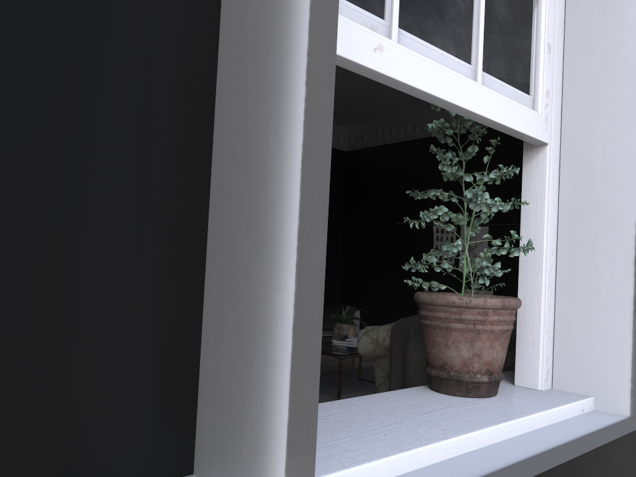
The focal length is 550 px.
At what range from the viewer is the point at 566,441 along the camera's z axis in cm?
157

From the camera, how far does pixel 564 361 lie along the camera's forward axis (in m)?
2.07

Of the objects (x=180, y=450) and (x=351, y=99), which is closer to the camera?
(x=180, y=450)

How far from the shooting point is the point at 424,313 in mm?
1930

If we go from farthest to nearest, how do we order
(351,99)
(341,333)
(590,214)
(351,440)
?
(351,99)
(341,333)
(590,214)
(351,440)

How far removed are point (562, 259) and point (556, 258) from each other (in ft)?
0.09

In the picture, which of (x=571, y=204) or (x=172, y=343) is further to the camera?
(x=571, y=204)

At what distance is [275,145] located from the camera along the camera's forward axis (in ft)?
3.07

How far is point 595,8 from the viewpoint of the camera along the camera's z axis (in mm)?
2067

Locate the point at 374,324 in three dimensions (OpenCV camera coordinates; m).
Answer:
(0.95, 1.27, 9.35)

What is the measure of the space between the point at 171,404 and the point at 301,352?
33 centimetres

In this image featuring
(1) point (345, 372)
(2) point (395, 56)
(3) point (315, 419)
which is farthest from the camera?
(1) point (345, 372)

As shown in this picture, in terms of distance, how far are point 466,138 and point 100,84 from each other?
25.8 ft

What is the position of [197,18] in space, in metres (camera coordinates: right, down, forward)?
(-0.23, -0.45, 1.06)

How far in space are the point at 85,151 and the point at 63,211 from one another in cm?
11

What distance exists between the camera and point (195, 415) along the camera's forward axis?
1064 mm

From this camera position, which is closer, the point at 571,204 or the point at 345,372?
the point at 571,204

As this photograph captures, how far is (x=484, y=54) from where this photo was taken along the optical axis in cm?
181

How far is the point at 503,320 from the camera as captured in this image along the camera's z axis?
6.04ft

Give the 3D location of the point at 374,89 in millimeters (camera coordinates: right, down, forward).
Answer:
(796, -2262, 7796)

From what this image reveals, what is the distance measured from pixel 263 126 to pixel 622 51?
1.65 metres

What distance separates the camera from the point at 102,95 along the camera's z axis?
0.94 meters

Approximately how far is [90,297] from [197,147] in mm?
343
